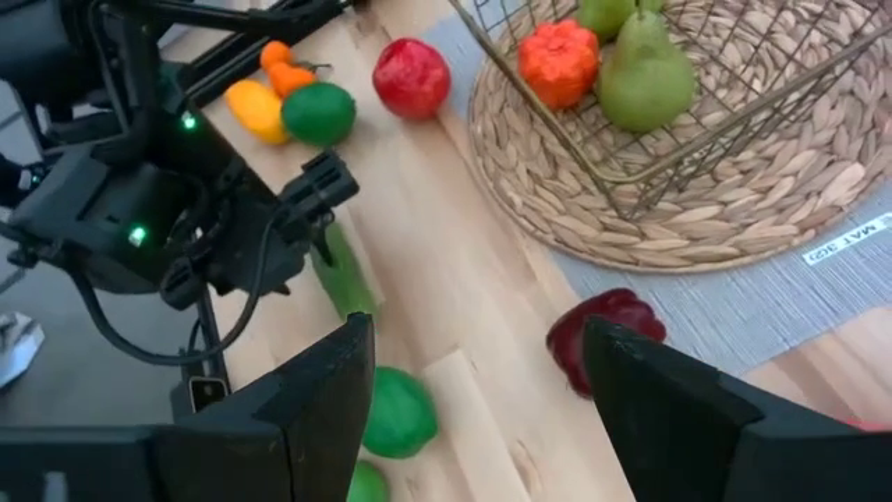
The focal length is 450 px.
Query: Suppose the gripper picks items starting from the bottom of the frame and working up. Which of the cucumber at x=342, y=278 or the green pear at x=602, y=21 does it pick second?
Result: The green pear
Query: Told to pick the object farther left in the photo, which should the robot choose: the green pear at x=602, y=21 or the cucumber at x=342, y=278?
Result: The cucumber
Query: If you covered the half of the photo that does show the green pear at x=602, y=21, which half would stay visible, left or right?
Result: Left
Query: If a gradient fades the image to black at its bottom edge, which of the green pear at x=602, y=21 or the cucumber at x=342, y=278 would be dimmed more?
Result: The cucumber
